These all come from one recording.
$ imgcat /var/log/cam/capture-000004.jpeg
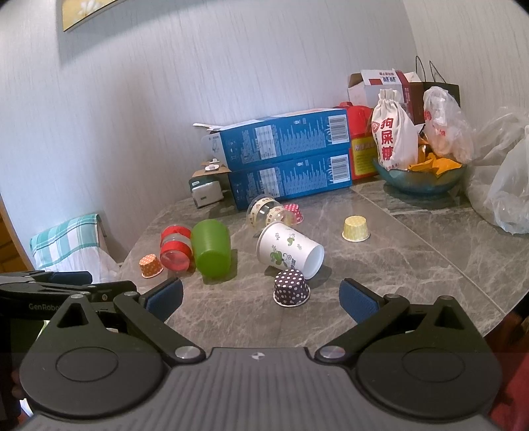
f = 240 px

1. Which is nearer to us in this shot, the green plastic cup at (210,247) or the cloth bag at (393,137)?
the green plastic cup
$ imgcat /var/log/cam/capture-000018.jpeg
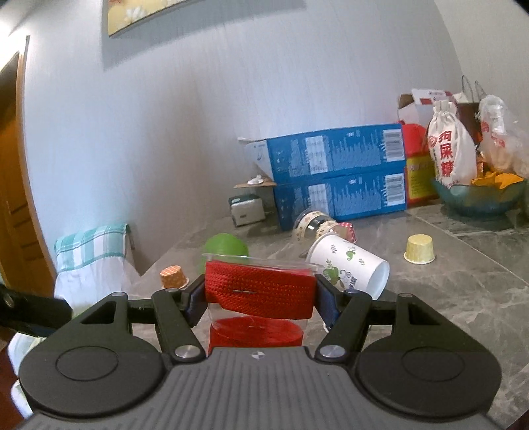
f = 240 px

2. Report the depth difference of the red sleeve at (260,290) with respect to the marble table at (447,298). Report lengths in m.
-0.087 m
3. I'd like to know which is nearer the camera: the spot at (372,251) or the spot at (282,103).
the spot at (372,251)
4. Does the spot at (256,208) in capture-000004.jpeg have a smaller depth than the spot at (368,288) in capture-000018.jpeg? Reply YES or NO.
NO
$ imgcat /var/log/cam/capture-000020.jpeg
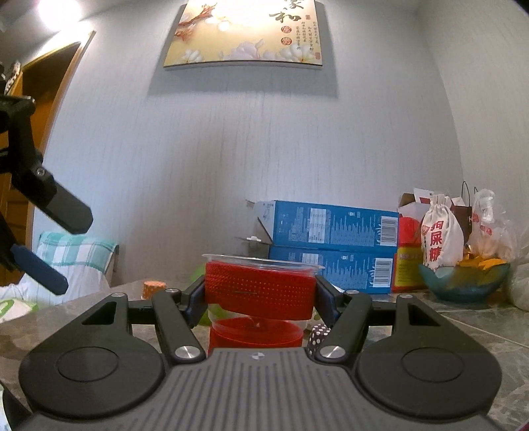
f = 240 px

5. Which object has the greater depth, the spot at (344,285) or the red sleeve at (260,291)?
the spot at (344,285)
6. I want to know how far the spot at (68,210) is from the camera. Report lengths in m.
0.092 m
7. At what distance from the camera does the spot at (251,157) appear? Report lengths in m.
0.853 m
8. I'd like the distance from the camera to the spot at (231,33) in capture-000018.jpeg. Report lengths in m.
0.661 m
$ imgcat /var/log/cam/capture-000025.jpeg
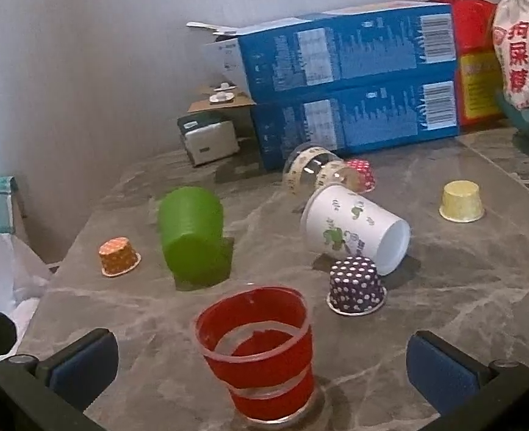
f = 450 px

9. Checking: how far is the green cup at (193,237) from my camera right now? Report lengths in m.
0.434 m
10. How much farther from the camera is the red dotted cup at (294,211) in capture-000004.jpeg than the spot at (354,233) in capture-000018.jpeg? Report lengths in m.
0.076 m
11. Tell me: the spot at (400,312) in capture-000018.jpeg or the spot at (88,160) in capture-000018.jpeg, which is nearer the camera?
the spot at (400,312) in capture-000018.jpeg
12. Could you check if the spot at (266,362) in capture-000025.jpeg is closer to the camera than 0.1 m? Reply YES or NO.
NO
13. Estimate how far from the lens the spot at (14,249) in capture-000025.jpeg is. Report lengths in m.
0.853 m
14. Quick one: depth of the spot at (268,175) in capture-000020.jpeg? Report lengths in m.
0.846 m
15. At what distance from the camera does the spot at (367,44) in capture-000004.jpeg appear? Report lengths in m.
0.696 m
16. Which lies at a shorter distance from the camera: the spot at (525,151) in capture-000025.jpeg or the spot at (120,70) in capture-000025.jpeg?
the spot at (525,151) in capture-000025.jpeg
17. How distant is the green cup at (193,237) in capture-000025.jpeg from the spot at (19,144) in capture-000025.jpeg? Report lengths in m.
0.682 m
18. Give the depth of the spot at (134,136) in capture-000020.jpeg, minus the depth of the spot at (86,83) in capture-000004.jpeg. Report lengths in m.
0.243 m
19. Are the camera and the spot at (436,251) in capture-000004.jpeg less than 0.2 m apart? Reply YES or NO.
NO
